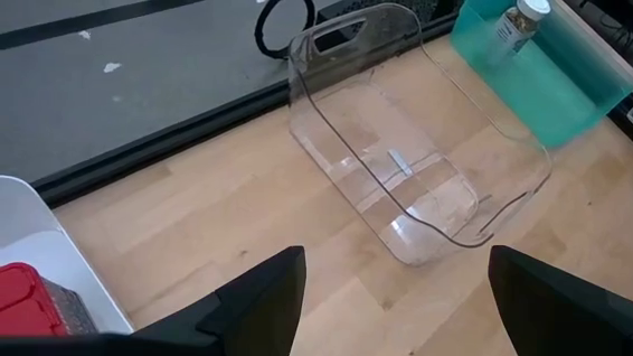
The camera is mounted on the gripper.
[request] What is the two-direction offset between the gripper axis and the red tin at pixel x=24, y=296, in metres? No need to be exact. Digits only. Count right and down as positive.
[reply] [-0.21, 0.07]
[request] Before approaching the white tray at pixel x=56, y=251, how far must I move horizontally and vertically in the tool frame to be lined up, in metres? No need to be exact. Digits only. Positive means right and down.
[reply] [-0.27, 0.08]
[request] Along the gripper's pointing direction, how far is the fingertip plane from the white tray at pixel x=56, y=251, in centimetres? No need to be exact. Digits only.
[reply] 17
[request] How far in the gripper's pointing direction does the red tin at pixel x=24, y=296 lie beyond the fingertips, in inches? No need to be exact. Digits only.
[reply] 3
